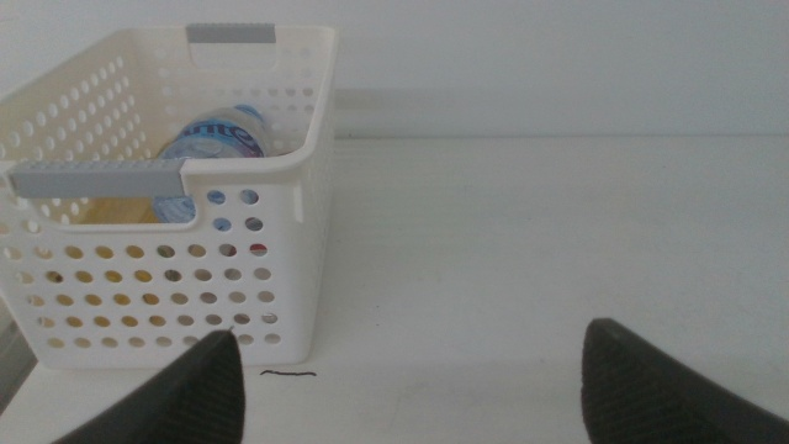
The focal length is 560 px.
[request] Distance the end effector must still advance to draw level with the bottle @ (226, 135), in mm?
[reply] Approximately 265 millimetres.
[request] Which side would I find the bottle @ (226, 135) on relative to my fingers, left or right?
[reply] Easy: left.
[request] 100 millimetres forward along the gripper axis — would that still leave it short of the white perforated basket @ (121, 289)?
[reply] Yes
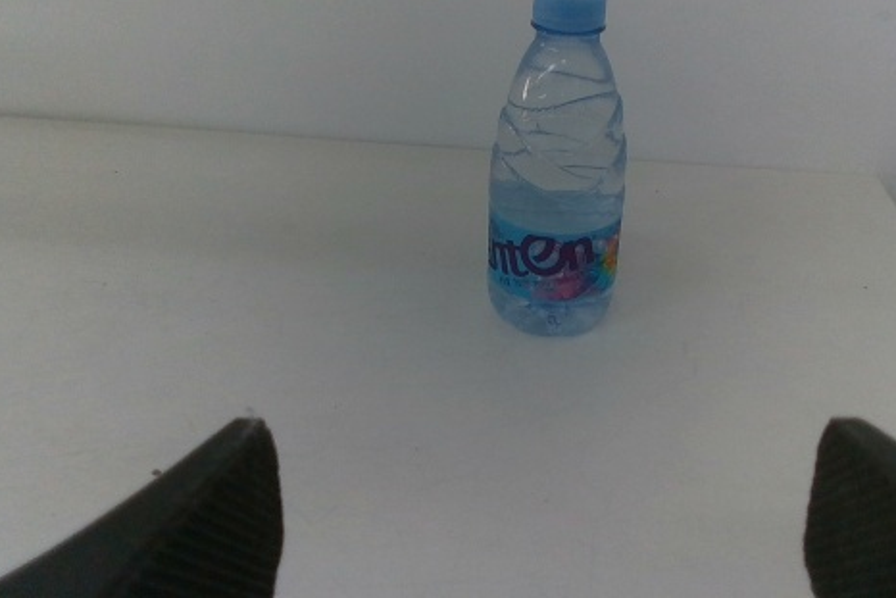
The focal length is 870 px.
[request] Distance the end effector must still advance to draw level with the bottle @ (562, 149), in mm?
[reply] Approximately 282 millimetres.
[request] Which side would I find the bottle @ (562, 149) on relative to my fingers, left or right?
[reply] Easy: right.
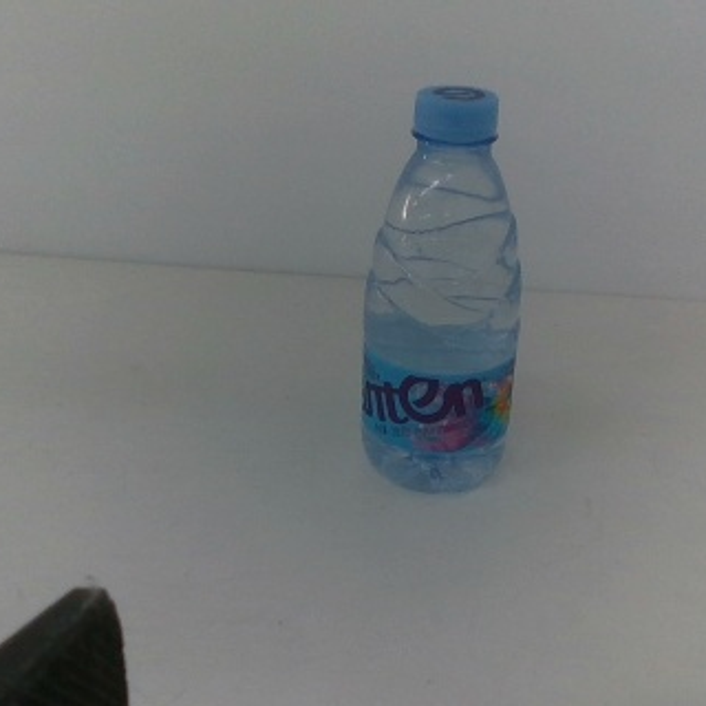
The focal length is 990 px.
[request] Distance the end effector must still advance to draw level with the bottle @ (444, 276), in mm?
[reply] Approximately 283 millimetres.
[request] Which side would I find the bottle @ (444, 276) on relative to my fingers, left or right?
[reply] Easy: right.
